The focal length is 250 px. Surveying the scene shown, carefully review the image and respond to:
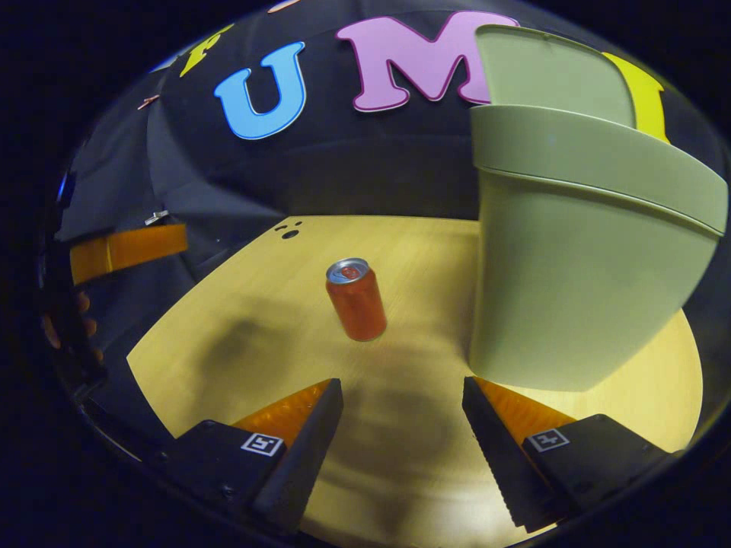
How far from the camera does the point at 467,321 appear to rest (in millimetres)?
314

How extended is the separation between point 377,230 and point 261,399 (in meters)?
0.50

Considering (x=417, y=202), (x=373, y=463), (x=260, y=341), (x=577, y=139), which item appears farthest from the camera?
(x=417, y=202)

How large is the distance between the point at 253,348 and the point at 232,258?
46.3 cm

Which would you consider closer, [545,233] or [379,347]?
[545,233]

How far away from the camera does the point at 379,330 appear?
0.32m

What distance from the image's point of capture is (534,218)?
4.30 inches

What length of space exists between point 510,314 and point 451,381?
0.13m

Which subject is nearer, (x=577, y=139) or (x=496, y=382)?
(x=577, y=139)

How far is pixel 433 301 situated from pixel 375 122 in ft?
1.39

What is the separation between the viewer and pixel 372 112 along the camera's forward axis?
0.40 meters

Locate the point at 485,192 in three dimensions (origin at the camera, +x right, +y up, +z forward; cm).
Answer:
(6.9, 5.6, 12.5)

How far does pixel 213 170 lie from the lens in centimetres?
60.1

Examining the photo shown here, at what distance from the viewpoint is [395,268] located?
1.517 feet

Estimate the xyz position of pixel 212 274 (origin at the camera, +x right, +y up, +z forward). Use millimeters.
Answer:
(-469, 3, 645)

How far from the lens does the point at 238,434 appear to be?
0.07m

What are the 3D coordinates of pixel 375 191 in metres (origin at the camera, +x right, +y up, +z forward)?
(0.020, 0.245, 0.611)

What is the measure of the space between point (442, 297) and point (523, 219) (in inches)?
10.50

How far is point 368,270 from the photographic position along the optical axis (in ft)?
0.93

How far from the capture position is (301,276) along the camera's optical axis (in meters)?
0.52

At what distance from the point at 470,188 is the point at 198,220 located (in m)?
0.95

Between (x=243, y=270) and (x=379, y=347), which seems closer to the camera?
(x=379, y=347)

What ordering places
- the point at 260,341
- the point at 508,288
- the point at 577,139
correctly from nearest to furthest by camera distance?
the point at 577,139 < the point at 508,288 < the point at 260,341
